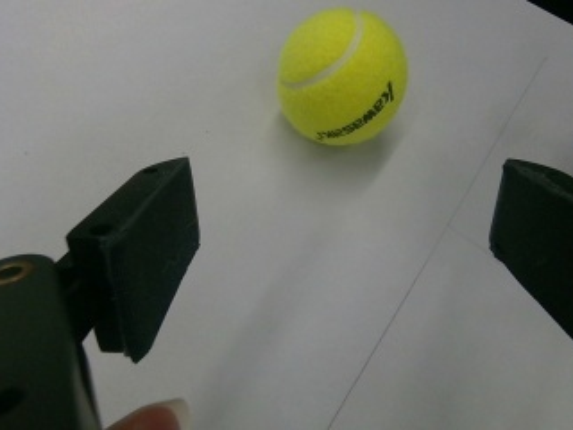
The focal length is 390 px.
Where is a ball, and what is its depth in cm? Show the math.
Position in the image: (342, 76)
Opposite edges: (278, 77), (407, 77)
Size in pixels = 407 - 278 = 129 px
Actual size ~ 6.2 cm
Distance = focal length * actual size / size in pixels = 390 * 6.2 / 129 = 18.7 cm
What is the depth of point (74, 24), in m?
0.234
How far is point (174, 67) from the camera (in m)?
0.230
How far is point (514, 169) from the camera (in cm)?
9.3
